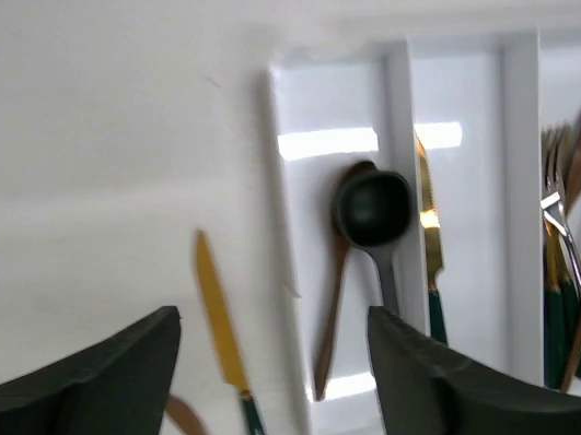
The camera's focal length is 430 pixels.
side offset from the jaws to the black spoon at x=373, y=201:
right by 2.2 inches
the black spoon at x=373, y=201 distance along gripper axis:
4.2 inches
the brown spoon at x=322, y=371 offset from the fingertips along pointing direction:
1.9 inches
left/right shift for the brown spoon at x=322, y=371:
right by 1.2 inches
the copper spoon at x=178, y=410 vs the tray at x=477, y=95 nearest fingers:
the copper spoon
